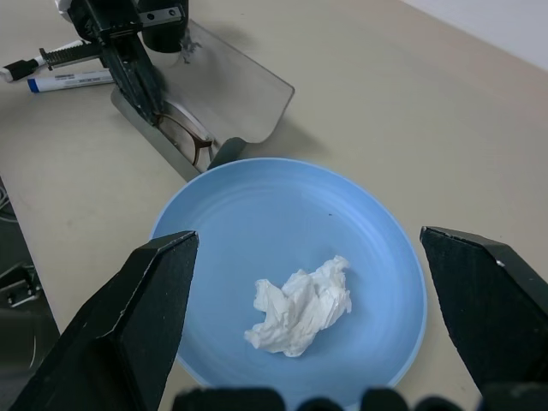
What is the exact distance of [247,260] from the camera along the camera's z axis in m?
0.248

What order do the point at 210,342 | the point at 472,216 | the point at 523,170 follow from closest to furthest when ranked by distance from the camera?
the point at 210,342 → the point at 472,216 → the point at 523,170

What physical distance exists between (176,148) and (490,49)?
61.1 cm

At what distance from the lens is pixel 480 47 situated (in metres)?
0.599

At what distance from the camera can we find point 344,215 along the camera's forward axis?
0.927ft

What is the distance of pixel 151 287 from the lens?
7.0cm

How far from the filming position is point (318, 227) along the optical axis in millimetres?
276

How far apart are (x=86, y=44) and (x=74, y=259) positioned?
0.634ft

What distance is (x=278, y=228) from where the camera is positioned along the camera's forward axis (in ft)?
0.887

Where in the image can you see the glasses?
(196,139)

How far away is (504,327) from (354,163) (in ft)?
0.950

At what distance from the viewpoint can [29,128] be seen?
0.325 metres

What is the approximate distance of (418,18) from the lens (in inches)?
25.70

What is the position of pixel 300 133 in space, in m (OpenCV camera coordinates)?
(0.033, -0.078, 0.366)

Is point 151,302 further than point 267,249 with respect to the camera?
No

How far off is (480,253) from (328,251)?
7.44 inches

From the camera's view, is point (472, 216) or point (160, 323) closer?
point (160, 323)

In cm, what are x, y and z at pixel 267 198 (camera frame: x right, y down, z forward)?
(-0.2, -0.6, 28.3)
